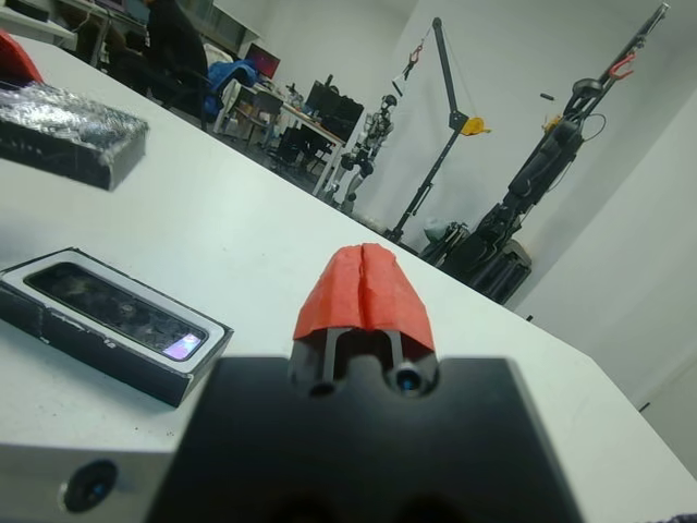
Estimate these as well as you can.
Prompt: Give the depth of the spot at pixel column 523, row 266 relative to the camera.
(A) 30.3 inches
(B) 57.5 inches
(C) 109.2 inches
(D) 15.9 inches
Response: (C)

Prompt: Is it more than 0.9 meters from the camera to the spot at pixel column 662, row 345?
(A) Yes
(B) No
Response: (A)

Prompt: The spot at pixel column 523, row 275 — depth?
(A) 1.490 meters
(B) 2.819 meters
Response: (B)

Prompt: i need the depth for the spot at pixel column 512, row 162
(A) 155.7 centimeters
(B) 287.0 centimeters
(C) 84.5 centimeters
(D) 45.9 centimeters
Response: (B)

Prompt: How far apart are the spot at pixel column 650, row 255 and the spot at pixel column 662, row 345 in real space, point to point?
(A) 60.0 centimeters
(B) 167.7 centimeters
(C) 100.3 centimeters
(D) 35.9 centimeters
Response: (A)

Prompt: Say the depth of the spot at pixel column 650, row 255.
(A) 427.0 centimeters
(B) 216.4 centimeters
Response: (B)

